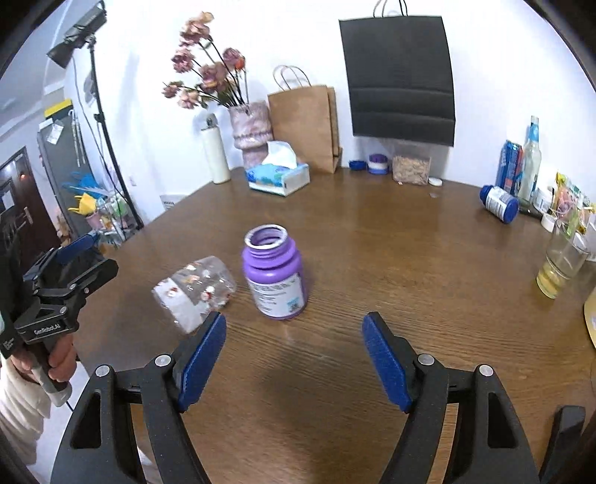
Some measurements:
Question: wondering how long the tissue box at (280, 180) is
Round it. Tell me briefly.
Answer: close to 16 cm

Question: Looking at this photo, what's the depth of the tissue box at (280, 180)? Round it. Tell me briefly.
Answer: It's 51 cm away.

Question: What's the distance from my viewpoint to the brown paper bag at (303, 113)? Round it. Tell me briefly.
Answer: 57 cm or so.

